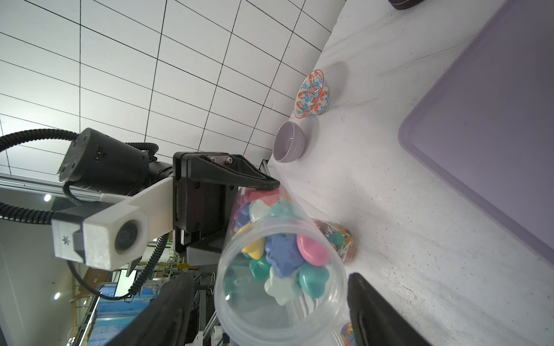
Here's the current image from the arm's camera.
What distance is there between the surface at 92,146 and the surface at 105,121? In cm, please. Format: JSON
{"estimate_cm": 54}
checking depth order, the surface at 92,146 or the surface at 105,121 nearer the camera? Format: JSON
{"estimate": "surface at 92,146"}
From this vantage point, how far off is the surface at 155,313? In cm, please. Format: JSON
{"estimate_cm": 7}
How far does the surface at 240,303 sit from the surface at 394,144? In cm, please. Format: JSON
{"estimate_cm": 34}
